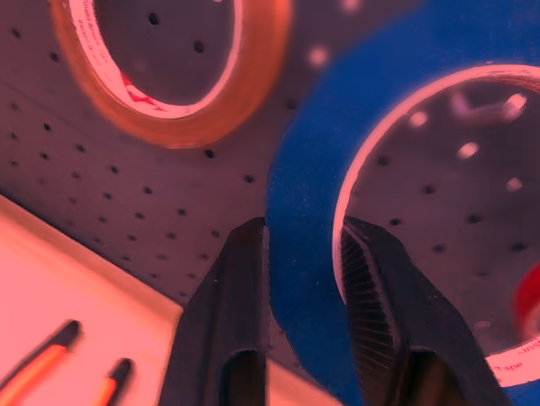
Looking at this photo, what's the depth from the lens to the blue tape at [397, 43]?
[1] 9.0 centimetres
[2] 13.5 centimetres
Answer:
1
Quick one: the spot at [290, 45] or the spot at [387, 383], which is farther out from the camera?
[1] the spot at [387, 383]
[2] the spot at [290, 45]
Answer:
2
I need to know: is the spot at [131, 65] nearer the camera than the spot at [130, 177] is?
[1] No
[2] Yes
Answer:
2
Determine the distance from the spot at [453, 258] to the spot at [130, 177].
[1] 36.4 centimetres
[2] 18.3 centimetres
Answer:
2
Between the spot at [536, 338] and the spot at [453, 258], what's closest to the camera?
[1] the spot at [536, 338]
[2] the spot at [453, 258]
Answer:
1
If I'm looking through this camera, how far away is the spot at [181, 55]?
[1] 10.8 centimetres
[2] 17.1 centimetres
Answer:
2
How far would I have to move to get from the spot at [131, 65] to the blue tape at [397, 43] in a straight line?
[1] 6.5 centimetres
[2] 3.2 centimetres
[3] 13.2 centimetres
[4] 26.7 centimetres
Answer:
3
